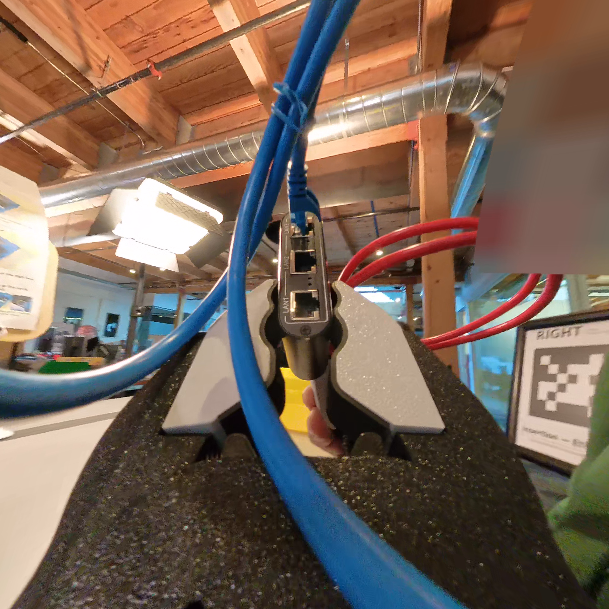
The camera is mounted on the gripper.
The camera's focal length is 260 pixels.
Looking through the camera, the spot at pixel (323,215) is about 414cm away.
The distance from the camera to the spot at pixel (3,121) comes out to 275cm.
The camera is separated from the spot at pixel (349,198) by 239cm.
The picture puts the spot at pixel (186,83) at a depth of 239cm.
